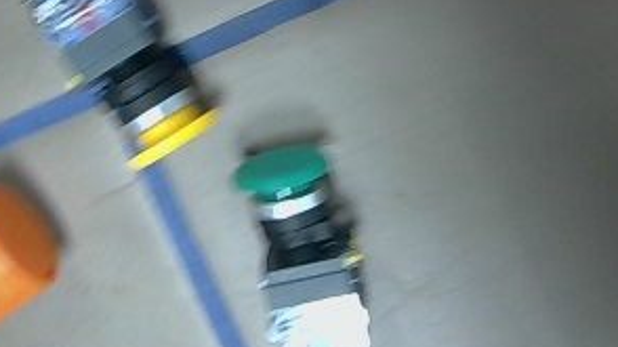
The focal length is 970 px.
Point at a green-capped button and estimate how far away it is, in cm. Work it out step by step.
Location: (280, 173)
Edges: (237, 184), (327, 162)
Size in the image = √((327 − 237)² + (184 − 162)²) = 93 px
Real size ≈ 3.4 cm
Depth = focal length × real size / size in the image = 970 × 3.4 / 93 = 35.5 cm
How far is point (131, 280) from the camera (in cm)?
39.8
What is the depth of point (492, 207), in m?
0.39
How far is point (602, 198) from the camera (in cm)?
38.3
